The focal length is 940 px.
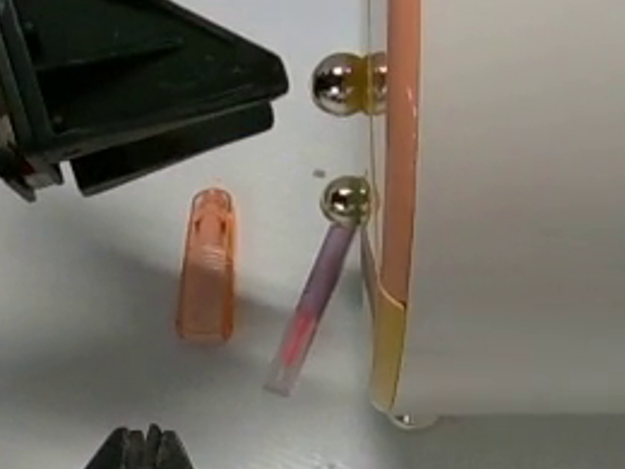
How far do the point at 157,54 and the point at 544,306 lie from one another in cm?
14.0

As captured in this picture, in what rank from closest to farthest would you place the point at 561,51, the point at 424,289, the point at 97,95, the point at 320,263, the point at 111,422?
the point at 561,51 < the point at 424,289 < the point at 97,95 < the point at 111,422 < the point at 320,263

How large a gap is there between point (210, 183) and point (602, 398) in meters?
0.25

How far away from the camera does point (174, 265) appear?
47.7cm

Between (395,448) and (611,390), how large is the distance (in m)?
0.13

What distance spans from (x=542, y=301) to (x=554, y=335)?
1.7 cm

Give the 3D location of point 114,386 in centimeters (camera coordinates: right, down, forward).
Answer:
(-9.5, 7.3, 44.3)

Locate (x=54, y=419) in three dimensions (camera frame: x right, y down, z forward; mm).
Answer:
(-123, 88, 435)

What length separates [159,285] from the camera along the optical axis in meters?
0.47

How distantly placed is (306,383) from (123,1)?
207 millimetres

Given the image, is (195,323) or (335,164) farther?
(335,164)

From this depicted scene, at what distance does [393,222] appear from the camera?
9.94 inches

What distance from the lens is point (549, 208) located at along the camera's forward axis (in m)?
0.25

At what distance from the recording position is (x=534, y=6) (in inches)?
9.25

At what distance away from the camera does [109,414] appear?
0.43m

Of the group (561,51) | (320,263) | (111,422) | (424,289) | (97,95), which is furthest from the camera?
(320,263)

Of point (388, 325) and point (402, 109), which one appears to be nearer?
point (402, 109)

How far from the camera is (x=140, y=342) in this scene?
455 mm

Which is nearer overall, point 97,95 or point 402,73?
point 402,73

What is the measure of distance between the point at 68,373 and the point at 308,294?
4.87 inches

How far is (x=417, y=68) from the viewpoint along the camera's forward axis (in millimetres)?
236

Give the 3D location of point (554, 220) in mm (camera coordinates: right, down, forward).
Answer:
(60, -3, 247)

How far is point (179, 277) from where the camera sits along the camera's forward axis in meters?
0.47
